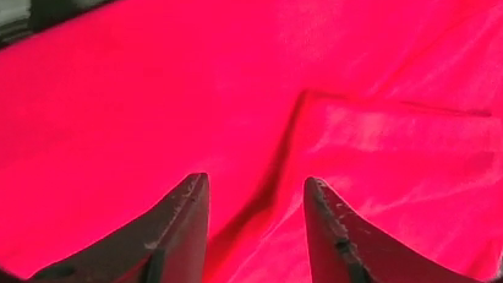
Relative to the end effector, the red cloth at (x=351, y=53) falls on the right.
